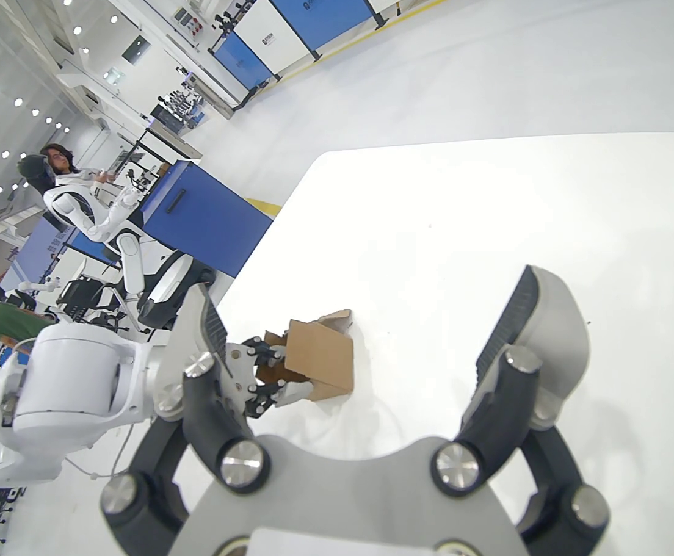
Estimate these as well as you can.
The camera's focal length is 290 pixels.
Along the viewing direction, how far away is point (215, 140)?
587.2cm
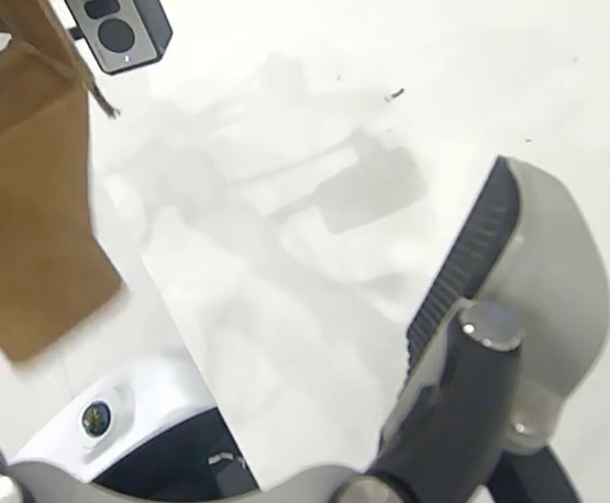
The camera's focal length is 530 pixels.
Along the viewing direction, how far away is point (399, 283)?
30.5cm
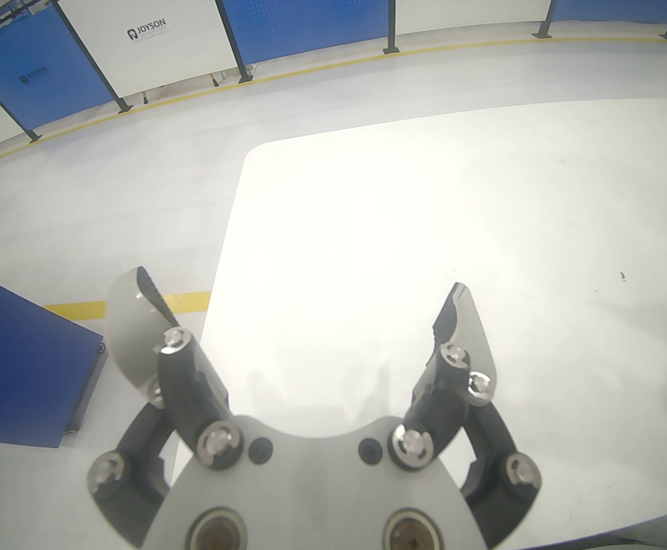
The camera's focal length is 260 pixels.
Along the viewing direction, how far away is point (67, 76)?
253.1cm
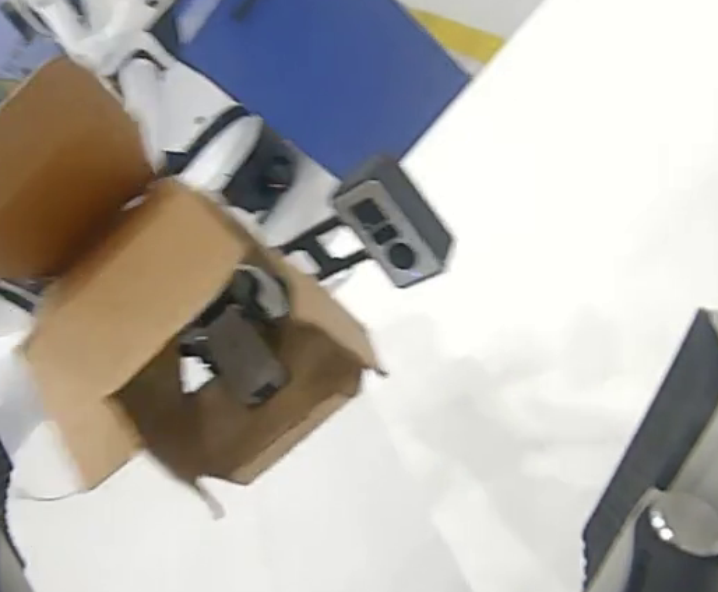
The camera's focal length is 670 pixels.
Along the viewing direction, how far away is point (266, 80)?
157.3cm
